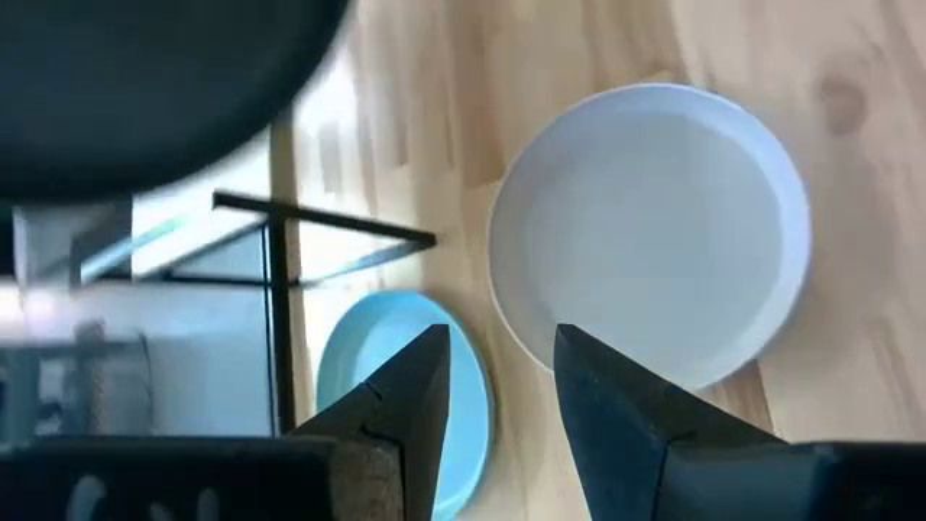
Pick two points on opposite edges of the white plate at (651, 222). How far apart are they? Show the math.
Physical size ≈ 18.7 cm
Edge pixels: (494, 209), (809, 255)
Size in the image = √((809 - 494)² + (255 - 209)²) = 318 px
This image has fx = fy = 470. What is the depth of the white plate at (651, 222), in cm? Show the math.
Depth = focal length · physical size / size in the image = 470 · 18.7 / 318 = 27.6 cm
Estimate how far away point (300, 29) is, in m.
0.159
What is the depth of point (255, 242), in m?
0.505
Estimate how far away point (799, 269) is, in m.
0.231
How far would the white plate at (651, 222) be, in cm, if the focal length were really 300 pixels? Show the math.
Depth = focal length · physical size / size in the image = 300 · 18.7 / 318 = 17.6 cm
